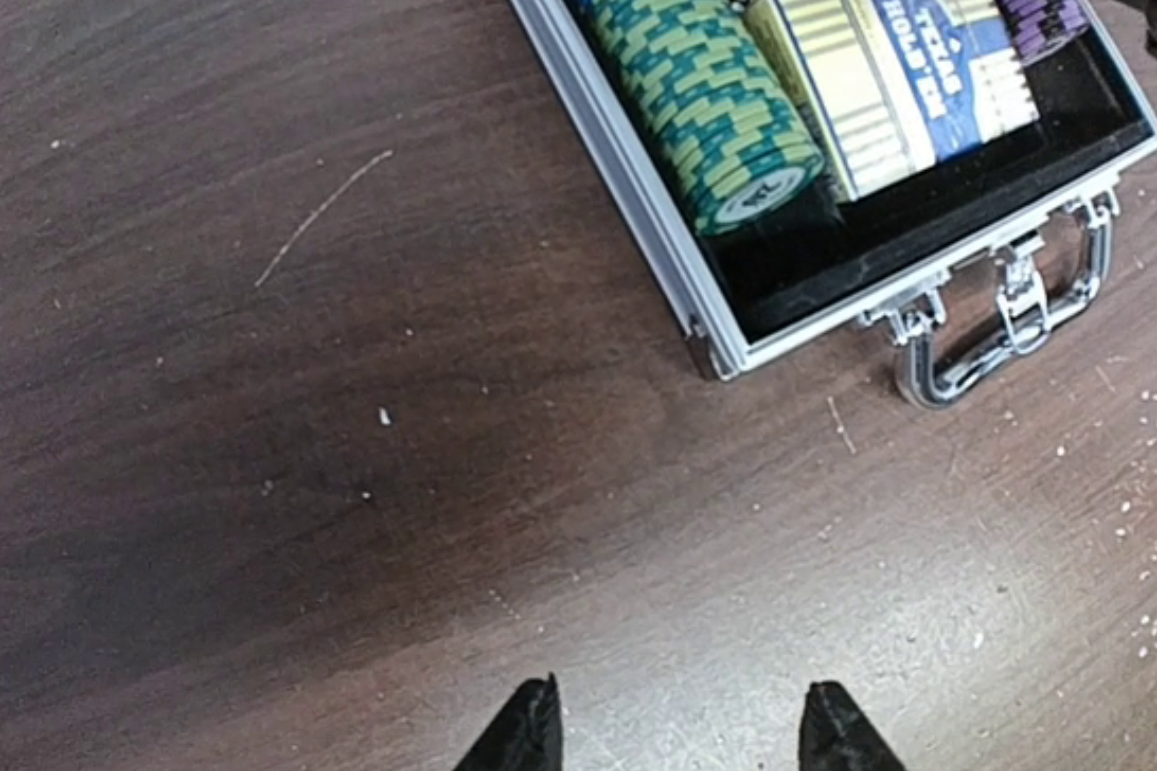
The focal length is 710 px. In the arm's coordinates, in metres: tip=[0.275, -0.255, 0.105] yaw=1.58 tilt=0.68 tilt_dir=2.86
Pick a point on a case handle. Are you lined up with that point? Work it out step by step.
Case handle: at (1028, 314)
Going straight down, the gripper lands at: (600, 617)
Offset right in the image ≈ 0.134 m
Offset up in the image ≈ 0.090 m
Image right, in the arm's axes = (cos(yaw), sin(yaw)) = (cos(1.58), sin(1.58)) = (-0.009, 1.000)
Image up, in the arm's axes = (-sin(yaw), cos(yaw)) = (-1.000, -0.009)
Move = offset right × image right + offset up × image up = 0.134 × (-0.009, 1.000) + 0.090 × (-1.000, -0.009) = (-0.091, 0.133) m
Target = tip + move = (0.275, -0.255) + (-0.091, 0.133) = (0.184, -0.122) m
Length of the move = √((-0.091)² + 0.133²) = 0.161 m
Lined up (within 0.02 m)? 0.161 ≥ 0.02, so no
